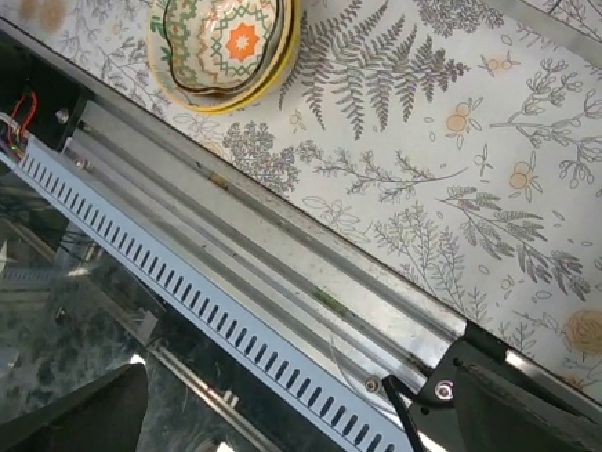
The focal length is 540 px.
1. Please give distance of the surface at [452, 140] from the surface at [583, 33].
(A) 100 mm
(B) 465 mm
(C) 279 mm
(D) 167 mm
A
2. Give the range difference of the surface at [452, 140] relative to the surface at [33, 448].
(A) 633 mm
(B) 294 mm
B
3. Along the viewing direction, how far away is the surface at [583, 33]?
(A) 1220 mm
(B) 649 mm
(C) 345 mm
C
4. Seen from the camera, which is farther off, the surface at [66, 393] or the surface at [31, 241]?
(A) the surface at [66, 393]
(B) the surface at [31, 241]
B
5. I want to know how far the surface at [283, 246] is from the camera.
(A) 916 mm
(B) 430 mm
B
6. For this image, is the surface at [548, 144] less than 800 mm away from the camera?
(A) Yes
(B) No
A
7. Calculate the distance from the surface at [31, 241] to the surface at [33, 448].
(A) 536 mm
(B) 1130 mm
(C) 255 mm
(D) 121 mm
A
